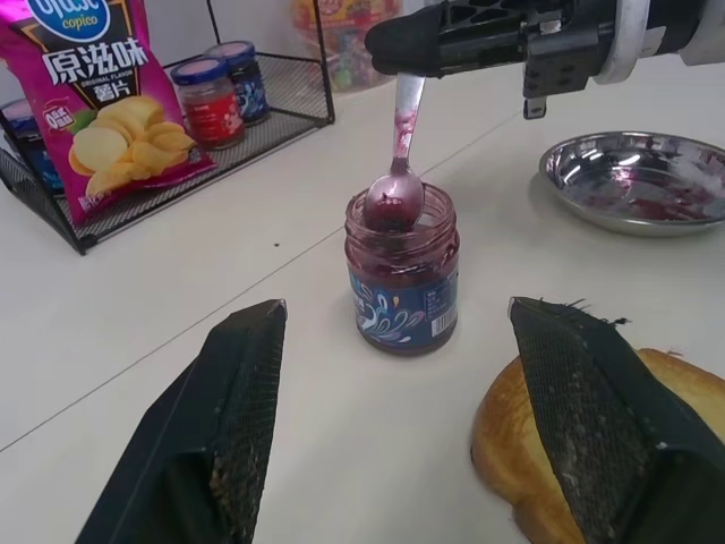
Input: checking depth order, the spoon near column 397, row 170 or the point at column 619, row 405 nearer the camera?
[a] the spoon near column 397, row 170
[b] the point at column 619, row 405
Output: b
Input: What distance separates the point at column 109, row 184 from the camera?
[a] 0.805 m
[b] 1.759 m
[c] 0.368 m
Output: c
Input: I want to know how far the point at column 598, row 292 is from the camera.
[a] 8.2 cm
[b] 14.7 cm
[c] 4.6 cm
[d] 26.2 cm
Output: d
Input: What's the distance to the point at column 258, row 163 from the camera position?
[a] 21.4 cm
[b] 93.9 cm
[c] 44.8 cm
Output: c
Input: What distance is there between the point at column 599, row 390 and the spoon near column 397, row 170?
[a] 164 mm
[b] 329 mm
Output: a
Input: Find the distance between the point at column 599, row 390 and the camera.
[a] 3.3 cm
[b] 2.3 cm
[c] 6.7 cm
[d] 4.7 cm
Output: c
